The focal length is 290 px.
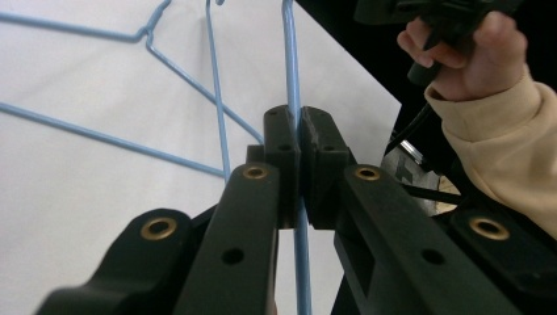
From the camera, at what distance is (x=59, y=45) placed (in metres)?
0.21

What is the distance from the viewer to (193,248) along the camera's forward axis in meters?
0.06

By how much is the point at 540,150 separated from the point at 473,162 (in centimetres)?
5.5

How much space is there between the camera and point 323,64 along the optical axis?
15.23 inches

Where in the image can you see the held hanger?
(293, 79)

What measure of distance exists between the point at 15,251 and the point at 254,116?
0.645 ft

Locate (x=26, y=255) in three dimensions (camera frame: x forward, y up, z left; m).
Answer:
(0.150, -0.052, 0.134)

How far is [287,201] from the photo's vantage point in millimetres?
91

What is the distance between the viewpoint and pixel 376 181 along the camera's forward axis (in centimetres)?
7.4

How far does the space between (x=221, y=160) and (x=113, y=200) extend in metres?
0.09

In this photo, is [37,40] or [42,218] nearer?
[42,218]

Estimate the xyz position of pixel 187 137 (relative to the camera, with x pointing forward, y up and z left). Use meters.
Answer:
(0.232, 0.017, 0.074)

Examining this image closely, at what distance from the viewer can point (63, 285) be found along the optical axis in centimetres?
15.3

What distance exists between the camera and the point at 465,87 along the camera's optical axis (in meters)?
0.27

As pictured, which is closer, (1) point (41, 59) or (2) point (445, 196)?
(1) point (41, 59)

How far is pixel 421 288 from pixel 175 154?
0.669 ft

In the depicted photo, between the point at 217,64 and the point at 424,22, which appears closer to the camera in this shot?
the point at 424,22

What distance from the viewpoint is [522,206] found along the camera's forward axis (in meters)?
0.30
